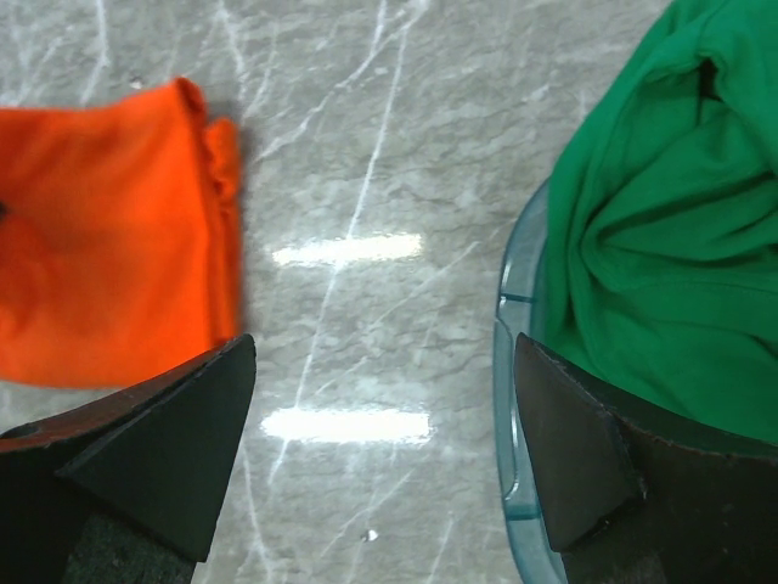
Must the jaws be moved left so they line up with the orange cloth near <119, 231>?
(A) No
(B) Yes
(B) Yes

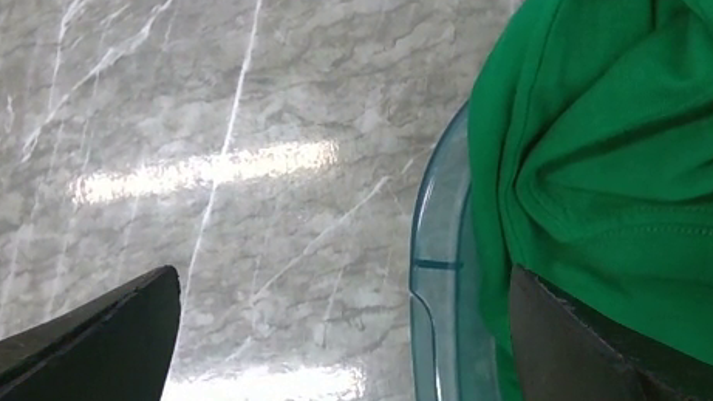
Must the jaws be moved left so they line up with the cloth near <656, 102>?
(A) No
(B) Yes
(A) No

